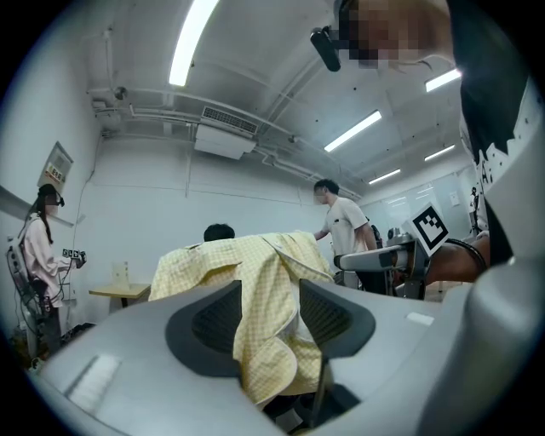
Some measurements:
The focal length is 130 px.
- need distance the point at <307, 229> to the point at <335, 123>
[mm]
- Straight line: 2657 mm.
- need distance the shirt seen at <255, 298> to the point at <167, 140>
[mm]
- Straight line: 2879 mm.
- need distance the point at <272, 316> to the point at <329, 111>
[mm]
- Straight line: 3225 mm.
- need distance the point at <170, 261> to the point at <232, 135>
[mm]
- Straight line: 2187 mm.
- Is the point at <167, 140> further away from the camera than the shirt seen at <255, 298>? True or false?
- true
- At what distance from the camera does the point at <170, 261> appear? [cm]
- It's 15.4 cm away.
